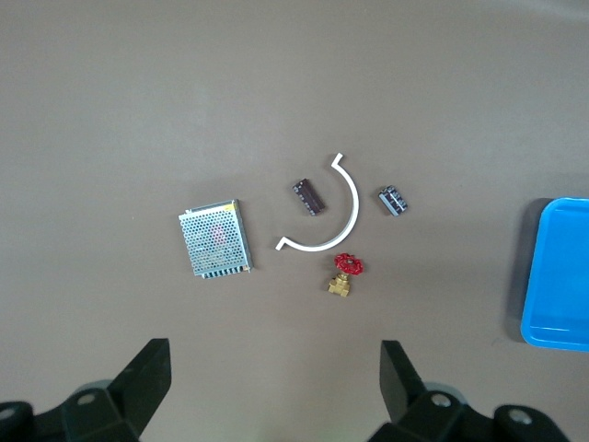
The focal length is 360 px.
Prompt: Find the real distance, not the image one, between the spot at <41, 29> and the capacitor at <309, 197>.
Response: ~55.1 cm

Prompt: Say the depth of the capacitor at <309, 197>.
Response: ~61.1 cm

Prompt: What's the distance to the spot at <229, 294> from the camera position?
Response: ~67.0 cm

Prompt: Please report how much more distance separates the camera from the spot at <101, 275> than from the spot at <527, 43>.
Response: ~9.8 cm

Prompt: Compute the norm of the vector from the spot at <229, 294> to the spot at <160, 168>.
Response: ~26.3 cm

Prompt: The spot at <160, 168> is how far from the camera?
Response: ~64.2 cm

